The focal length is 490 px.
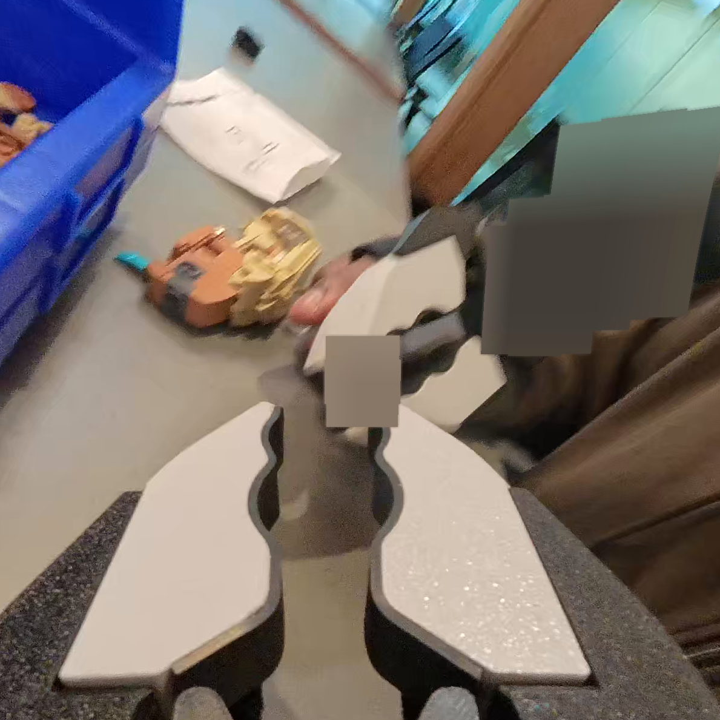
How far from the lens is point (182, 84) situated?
18.30 inches

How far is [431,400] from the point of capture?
18.6cm

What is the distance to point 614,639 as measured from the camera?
0.064 meters

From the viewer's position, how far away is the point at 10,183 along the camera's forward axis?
13.2 cm

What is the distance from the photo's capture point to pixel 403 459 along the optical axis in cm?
10.1

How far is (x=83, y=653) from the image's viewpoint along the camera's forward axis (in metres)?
0.057

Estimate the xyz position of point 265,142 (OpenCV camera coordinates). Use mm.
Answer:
(-88, -183, 470)

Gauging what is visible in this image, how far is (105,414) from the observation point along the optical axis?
189mm

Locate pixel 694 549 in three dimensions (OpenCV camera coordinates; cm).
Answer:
(15.7, 9.3, 23.0)

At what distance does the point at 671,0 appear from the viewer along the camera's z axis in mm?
4024

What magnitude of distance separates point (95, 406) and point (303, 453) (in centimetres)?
10.0

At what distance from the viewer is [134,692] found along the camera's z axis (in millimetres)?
53

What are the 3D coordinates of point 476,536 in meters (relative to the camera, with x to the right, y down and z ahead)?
(0.020, 0.031, 0.081)
